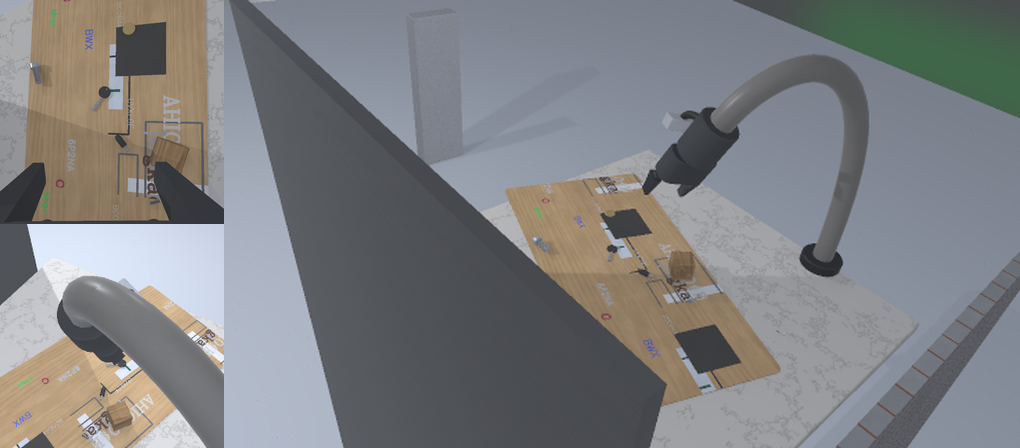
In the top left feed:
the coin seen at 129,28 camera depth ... 32 cm.
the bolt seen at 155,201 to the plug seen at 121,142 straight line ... 11 cm.
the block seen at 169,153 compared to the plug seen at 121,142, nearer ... The block.
